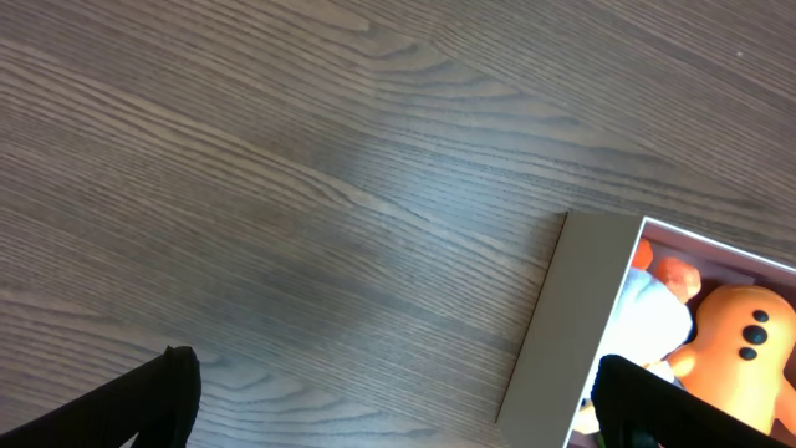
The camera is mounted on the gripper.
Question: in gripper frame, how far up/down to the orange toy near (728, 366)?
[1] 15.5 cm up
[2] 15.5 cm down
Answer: [2] 15.5 cm down

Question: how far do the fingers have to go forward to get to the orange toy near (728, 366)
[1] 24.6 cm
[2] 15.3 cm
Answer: [2] 15.3 cm

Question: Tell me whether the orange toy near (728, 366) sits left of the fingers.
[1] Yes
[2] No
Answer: [2] No

